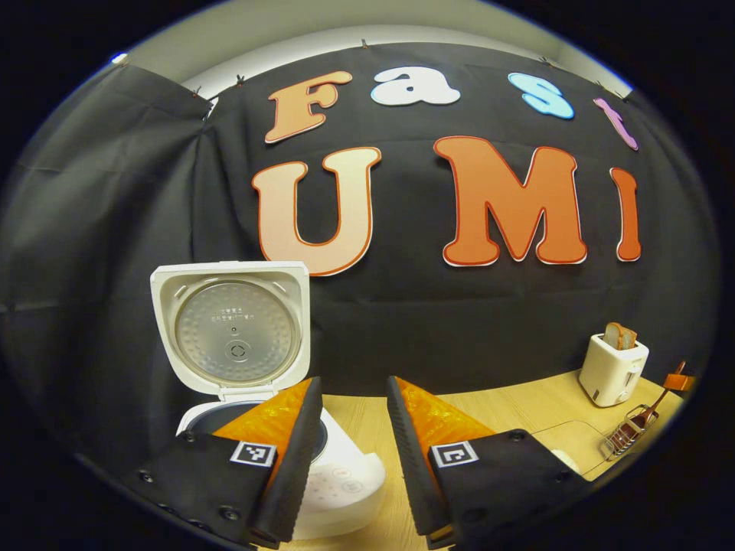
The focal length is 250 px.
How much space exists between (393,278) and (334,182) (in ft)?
0.89

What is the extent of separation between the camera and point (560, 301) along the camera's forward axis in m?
0.43

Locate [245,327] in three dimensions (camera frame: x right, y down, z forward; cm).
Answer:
(-18.4, 8.9, 33.0)

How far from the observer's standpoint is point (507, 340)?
1.555ft

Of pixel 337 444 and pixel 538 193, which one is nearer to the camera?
pixel 337 444

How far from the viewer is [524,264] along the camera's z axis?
42.0 cm

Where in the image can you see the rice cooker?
[343, 488]

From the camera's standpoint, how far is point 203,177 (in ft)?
2.16

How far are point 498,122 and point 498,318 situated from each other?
0.53m

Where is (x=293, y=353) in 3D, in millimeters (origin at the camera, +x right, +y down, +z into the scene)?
(-124, 149, 381)

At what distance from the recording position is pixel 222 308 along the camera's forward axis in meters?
0.31

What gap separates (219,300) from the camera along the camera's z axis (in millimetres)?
305

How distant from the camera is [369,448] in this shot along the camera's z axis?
39.6 cm

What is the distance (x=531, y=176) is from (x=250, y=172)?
72.9cm

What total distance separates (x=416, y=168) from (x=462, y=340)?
1.392ft

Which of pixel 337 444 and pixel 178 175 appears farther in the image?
pixel 178 175

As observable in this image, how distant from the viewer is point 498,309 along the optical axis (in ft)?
1.49
